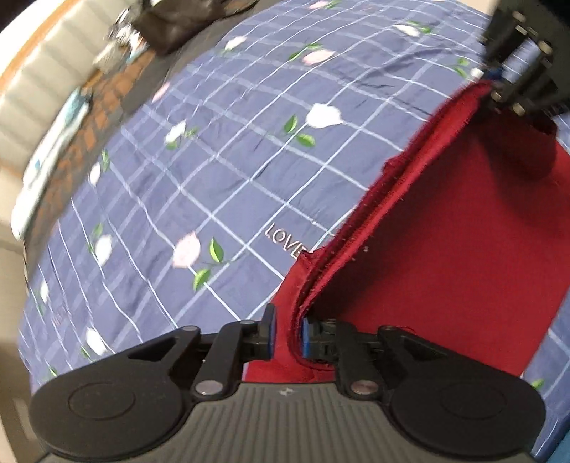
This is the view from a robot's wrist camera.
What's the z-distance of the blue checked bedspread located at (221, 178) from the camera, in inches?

13.3 in

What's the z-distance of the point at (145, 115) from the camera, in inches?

17.9 in

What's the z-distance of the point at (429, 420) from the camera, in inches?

1.7 in

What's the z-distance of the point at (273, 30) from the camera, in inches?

16.7 in

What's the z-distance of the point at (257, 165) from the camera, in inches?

13.0 in

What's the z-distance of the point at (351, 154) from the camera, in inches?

11.6 in

